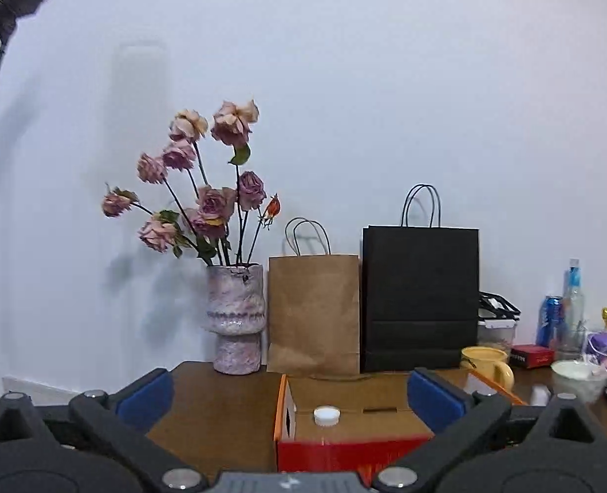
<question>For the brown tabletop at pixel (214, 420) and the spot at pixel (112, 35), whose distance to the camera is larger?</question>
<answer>spot at pixel (112, 35)</answer>
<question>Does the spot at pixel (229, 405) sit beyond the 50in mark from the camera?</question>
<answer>no</answer>
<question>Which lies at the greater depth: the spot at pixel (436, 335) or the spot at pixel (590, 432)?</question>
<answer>spot at pixel (436, 335)</answer>
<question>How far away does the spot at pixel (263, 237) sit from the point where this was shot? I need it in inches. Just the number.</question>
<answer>34.6</answer>
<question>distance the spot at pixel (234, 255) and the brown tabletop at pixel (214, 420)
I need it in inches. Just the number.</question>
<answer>16.4</answer>
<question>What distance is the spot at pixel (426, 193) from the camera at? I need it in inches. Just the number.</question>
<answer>33.9</answer>
